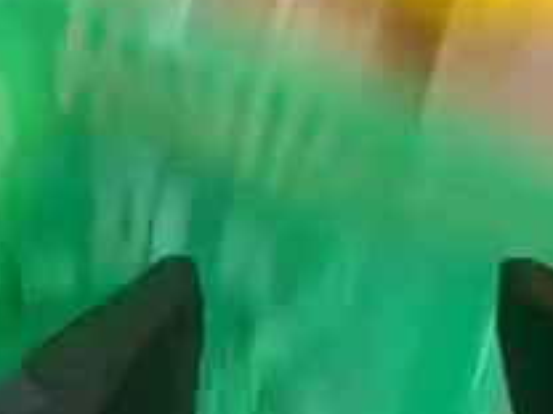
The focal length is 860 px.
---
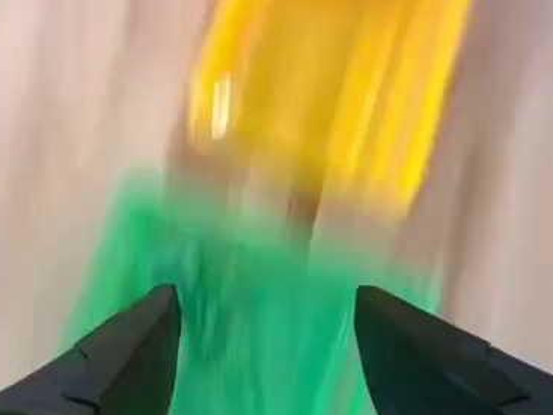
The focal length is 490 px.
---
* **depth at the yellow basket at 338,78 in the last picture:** 29 cm.
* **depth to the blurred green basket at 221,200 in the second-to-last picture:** 20 cm.
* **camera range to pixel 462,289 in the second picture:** 31 cm.
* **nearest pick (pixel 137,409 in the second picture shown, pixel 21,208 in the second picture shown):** Pixel 137,409 in the second picture shown.
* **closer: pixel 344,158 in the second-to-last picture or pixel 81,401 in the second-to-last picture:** Pixel 81,401 in the second-to-last picture.
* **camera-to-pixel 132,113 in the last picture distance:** 25 cm.
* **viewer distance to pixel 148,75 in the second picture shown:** 26 cm.
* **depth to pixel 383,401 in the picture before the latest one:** 21 cm.
